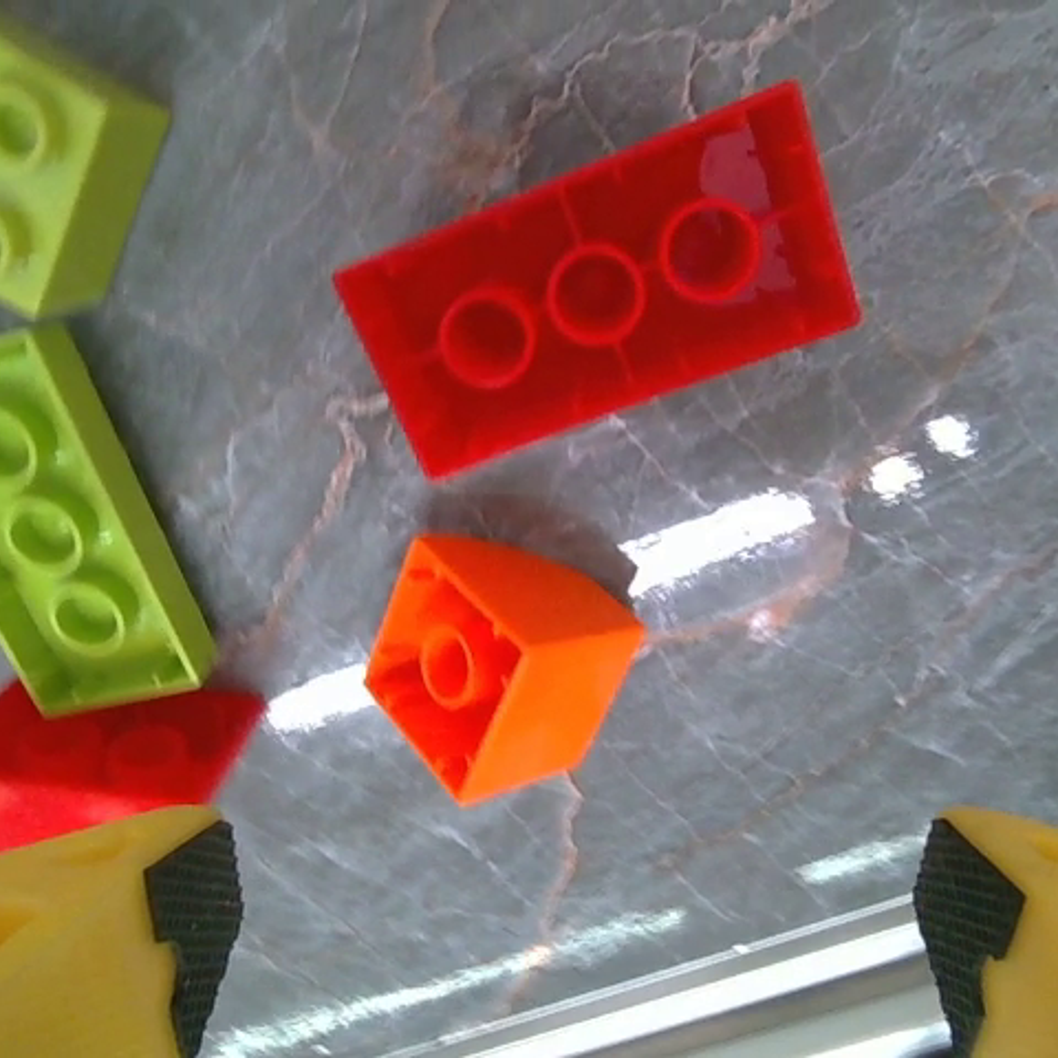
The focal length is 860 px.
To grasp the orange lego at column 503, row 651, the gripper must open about 4.2 cm.
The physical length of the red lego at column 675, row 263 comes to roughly 6.3 cm.
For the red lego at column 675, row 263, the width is 3.0 cm.
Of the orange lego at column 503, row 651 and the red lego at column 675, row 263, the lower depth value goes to the red lego.
